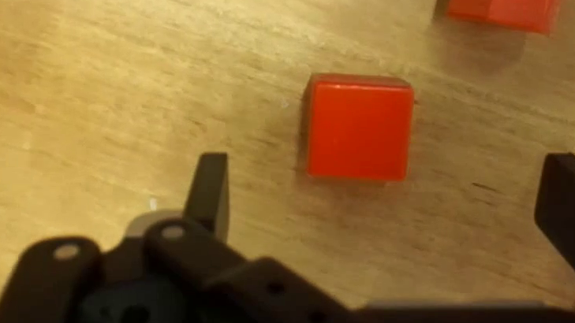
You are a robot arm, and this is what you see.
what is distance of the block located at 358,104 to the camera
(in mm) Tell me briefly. Along the camera's viewing axis, the block located at 358,104 is 214 millimeters out.
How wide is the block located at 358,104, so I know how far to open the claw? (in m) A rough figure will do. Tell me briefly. Side to side, the width of the block located at 358,104 is about 0.04 meters.
